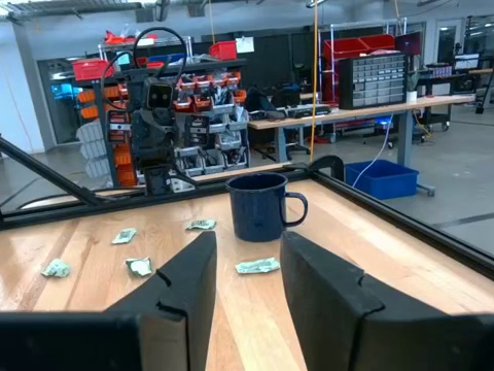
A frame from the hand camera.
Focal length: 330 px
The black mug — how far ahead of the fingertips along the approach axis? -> 14.4in
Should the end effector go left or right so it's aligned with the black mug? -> right
